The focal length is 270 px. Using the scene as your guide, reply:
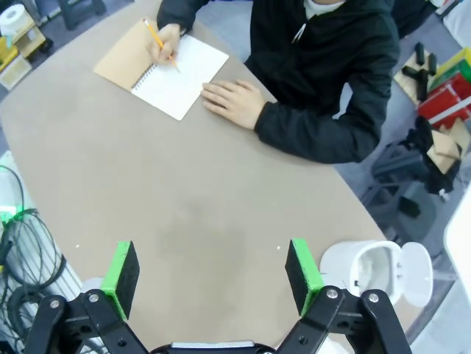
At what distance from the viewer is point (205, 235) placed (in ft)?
1.735

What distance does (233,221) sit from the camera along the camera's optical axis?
540 millimetres

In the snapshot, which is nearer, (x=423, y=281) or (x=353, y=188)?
(x=423, y=281)

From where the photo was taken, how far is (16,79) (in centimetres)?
132.7

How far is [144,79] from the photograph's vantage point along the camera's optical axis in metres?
0.571

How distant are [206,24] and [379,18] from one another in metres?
1.477

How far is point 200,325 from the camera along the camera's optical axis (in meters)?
0.493

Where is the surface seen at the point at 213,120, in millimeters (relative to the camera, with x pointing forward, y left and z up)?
(575, 48, 137)

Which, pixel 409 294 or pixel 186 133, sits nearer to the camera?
pixel 409 294

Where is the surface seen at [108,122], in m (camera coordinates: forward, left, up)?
(0.546, 0.288, 0.137)

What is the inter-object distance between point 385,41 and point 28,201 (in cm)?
99.7

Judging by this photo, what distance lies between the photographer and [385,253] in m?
0.457

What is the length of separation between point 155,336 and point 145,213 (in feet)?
0.853

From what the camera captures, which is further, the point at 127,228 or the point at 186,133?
the point at 186,133

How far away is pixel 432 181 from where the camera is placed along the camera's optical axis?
3.811 feet

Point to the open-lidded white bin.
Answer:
(360, 269)

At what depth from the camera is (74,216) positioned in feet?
1.642

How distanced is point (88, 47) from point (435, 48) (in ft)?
10.099
